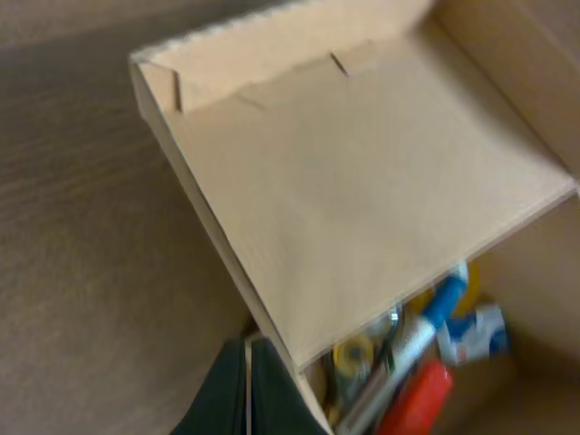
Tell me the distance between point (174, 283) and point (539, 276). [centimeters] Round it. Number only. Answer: 24
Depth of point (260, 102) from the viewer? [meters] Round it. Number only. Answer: 0.20
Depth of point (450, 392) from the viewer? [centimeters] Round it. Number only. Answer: 29
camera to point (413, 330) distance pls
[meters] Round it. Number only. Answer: 0.26
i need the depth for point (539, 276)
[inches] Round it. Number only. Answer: 11
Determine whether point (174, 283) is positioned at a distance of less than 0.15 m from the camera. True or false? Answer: False
